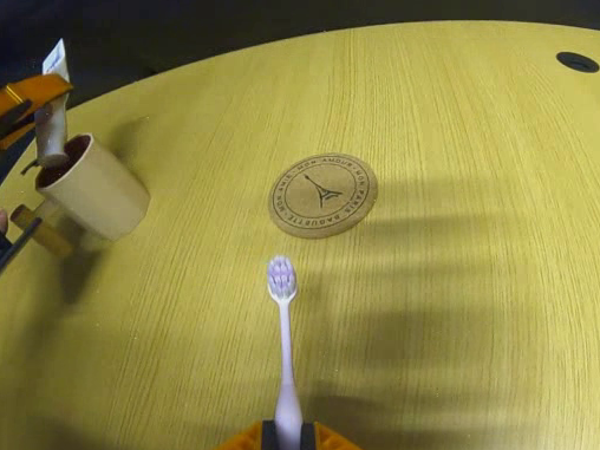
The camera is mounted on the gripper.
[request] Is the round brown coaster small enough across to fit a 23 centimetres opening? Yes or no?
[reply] yes
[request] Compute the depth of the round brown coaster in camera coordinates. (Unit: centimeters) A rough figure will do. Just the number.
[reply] 31
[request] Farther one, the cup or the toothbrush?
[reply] cup
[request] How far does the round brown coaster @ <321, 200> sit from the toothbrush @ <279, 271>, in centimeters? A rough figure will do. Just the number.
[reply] 15
